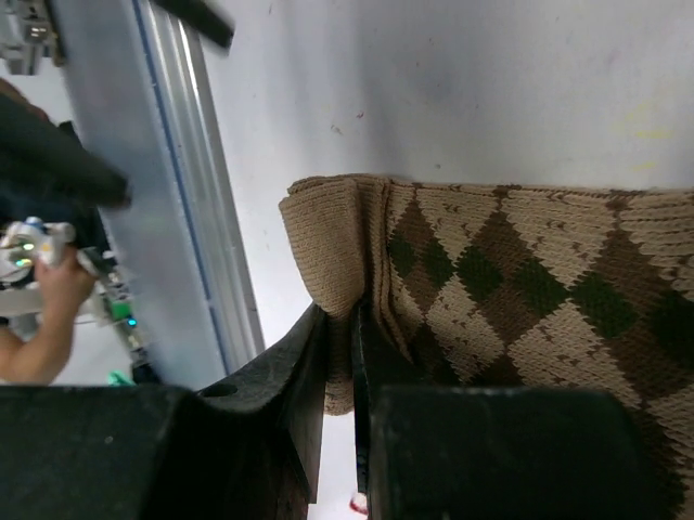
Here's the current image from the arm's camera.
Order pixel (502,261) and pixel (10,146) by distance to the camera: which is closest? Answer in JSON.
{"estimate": "pixel (10,146)"}
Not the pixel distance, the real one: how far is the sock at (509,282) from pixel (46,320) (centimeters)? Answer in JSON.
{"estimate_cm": 89.8}
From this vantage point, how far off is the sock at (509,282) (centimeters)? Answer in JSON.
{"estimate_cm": 10.2}
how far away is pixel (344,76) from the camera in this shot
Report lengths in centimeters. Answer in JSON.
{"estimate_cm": 14.3}
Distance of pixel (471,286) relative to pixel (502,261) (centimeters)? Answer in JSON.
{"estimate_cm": 1.2}
